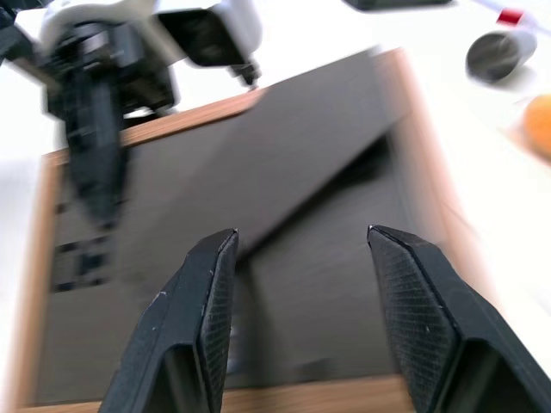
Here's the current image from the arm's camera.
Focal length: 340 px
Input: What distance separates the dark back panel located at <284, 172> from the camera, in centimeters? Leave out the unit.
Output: 11.9
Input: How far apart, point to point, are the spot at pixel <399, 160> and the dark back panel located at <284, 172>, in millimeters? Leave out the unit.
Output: 40
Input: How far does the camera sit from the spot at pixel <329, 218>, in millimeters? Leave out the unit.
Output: 115
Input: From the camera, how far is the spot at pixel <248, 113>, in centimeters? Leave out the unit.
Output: 13.5
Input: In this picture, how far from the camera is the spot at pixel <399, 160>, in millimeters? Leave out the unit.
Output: 118
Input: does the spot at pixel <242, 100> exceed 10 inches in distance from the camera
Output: No.
